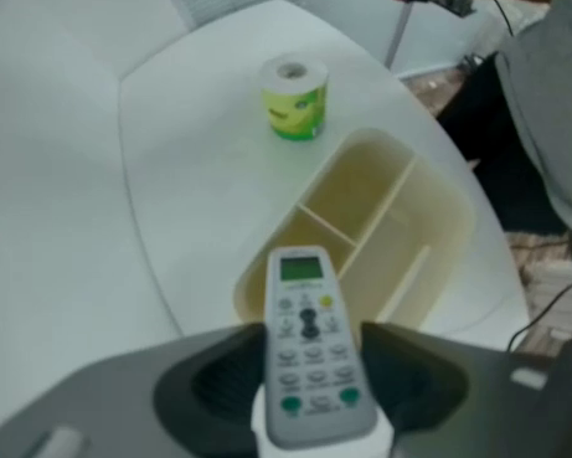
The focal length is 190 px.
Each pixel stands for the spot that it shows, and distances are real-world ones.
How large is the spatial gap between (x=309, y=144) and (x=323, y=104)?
7.0 cm

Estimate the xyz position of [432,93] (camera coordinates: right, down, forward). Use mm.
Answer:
(1120, -1101, 1018)

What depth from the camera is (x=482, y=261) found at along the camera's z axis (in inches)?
8.73

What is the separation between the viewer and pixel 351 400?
5.9cm

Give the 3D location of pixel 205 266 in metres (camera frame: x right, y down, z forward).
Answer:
(-0.128, 0.058, 0.285)

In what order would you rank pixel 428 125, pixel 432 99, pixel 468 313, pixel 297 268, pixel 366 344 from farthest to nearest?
pixel 432 99 > pixel 428 125 > pixel 468 313 > pixel 297 268 > pixel 366 344

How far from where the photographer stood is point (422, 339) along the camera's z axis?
5.5 centimetres

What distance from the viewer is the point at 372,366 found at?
71 mm

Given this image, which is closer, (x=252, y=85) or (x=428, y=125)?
(x=428, y=125)

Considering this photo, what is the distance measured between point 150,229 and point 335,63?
49.6 cm

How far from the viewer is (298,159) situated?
29.1 centimetres

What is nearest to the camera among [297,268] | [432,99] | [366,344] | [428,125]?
[366,344]

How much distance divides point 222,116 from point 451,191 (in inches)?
15.26

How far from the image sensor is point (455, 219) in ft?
0.48

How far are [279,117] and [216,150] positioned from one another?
5.29 inches

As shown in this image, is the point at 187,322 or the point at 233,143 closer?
the point at 187,322

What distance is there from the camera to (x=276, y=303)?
0.10m

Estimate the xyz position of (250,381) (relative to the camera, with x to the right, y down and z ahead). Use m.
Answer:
(-0.018, 0.069, 0.072)

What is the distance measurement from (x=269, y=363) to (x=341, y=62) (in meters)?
0.50

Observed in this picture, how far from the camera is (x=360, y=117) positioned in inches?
11.39

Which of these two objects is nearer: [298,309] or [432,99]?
[298,309]

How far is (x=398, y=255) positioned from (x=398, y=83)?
14.12 inches

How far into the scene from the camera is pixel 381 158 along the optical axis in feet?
0.57
